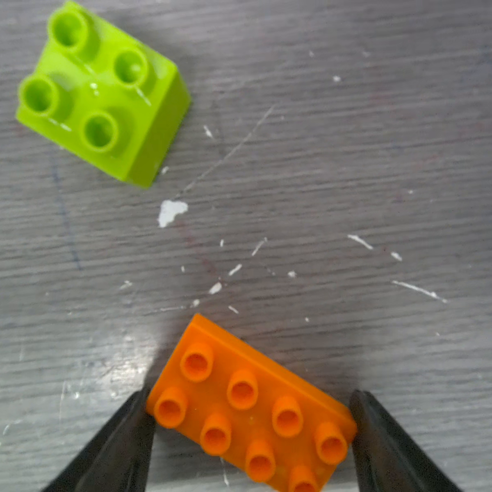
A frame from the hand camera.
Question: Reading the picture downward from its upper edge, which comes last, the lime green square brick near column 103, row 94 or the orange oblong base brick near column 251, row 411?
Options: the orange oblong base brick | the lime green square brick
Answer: the orange oblong base brick

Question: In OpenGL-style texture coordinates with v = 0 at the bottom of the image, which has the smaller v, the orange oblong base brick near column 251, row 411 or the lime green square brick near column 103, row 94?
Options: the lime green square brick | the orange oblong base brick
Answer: the orange oblong base brick

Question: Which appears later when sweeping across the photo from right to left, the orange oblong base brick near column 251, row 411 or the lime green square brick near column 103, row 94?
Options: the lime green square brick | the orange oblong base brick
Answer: the lime green square brick

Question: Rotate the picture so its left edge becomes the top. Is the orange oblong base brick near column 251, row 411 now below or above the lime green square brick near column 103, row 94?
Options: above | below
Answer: below

